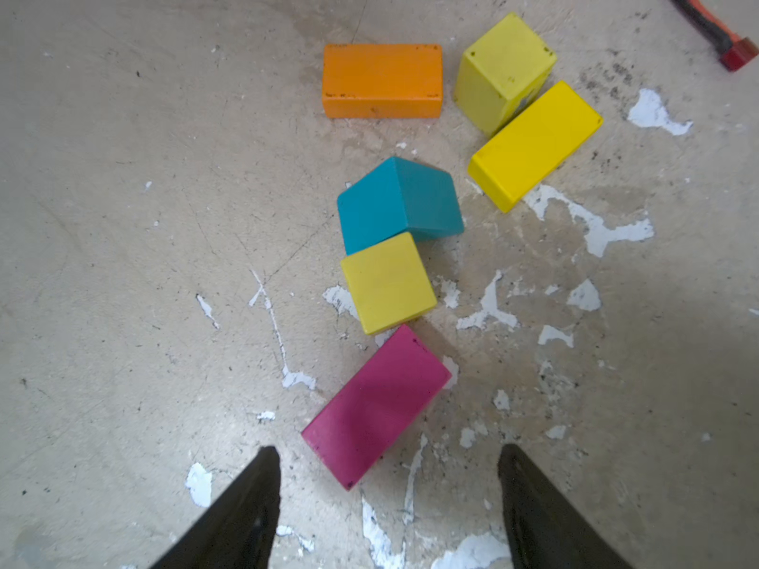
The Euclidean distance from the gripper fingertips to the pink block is 4 centimetres.
